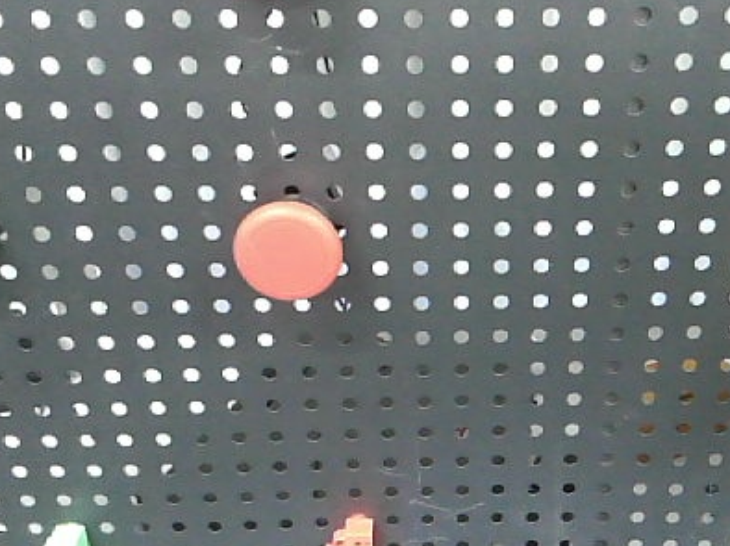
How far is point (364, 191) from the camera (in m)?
0.342
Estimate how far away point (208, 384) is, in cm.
37.6
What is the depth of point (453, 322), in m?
0.368
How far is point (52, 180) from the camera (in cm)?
33.9
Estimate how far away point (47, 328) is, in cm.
36.7
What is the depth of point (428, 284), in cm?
36.1
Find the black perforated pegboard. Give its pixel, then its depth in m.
(554, 308), 0.366 m
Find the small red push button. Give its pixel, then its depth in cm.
(286, 250), 32.6 cm
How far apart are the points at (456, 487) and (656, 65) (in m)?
0.198
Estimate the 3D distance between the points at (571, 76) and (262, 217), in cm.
12.0
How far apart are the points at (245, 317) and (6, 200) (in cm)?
9.7
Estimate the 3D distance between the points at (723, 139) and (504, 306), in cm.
10.5
